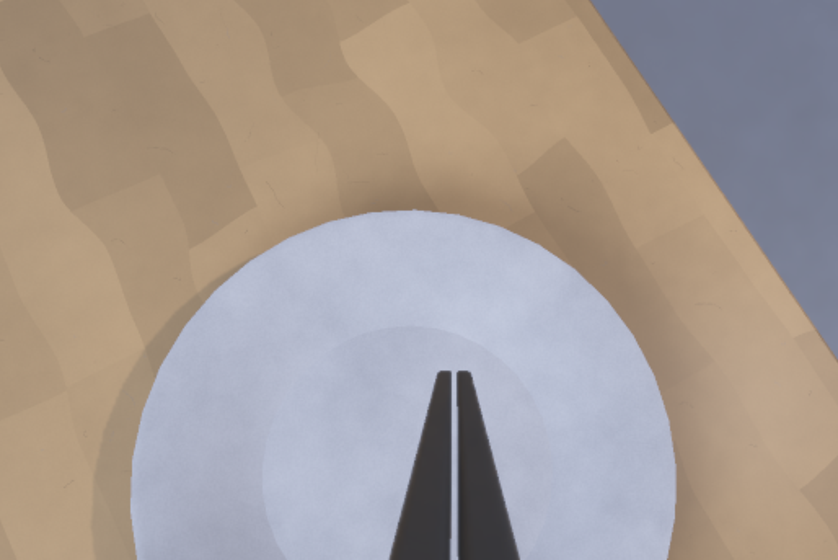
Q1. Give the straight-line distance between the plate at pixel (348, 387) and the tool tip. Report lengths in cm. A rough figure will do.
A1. About 19 cm from the plate at pixel (348, 387).

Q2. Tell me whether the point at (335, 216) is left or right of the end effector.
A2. Easy: left.

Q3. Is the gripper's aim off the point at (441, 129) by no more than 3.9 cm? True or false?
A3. true

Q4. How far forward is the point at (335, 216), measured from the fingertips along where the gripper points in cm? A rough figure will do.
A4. Approximately 20 cm.

